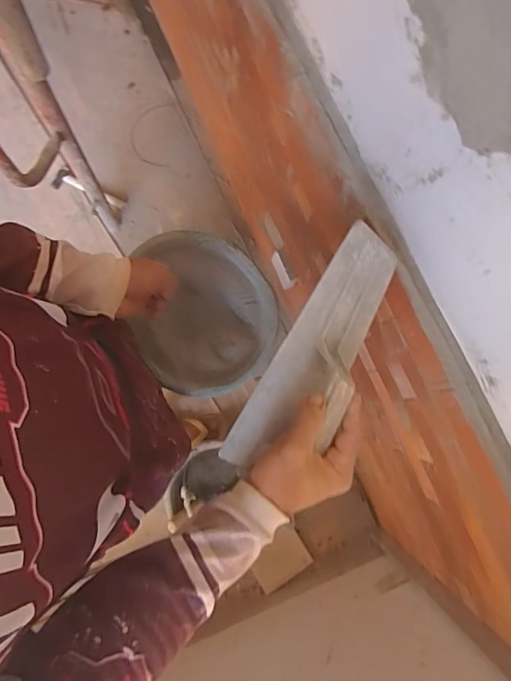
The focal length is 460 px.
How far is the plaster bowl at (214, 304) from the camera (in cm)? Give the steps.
Opposite edges: (202, 232), (202, 397)
True size ~ 28.6 cm
Size in pixels = 397 - 232 = 165 px
Distance from the camera = focal length * true size / size in pixels = 460 * 28.6 / 165 = 79.7 cm
